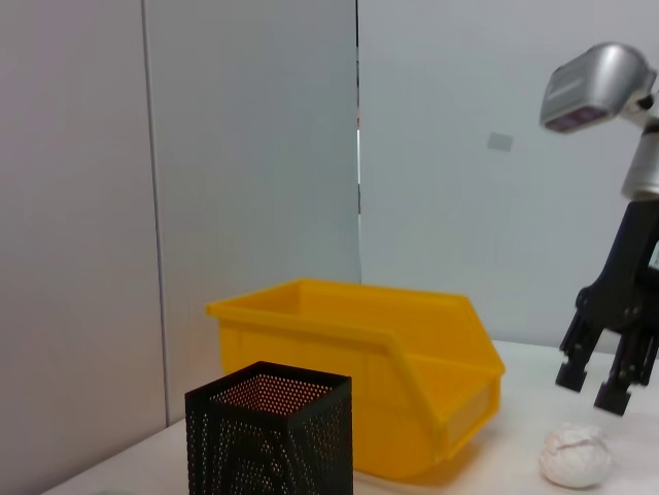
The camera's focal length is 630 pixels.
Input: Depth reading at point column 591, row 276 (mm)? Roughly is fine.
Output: 800
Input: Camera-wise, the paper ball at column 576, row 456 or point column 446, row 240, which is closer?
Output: paper ball at column 576, row 456
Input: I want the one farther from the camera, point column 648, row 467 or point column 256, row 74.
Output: point column 256, row 74
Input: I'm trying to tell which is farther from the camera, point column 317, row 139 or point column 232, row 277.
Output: point column 317, row 139
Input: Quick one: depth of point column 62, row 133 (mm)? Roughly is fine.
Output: 474
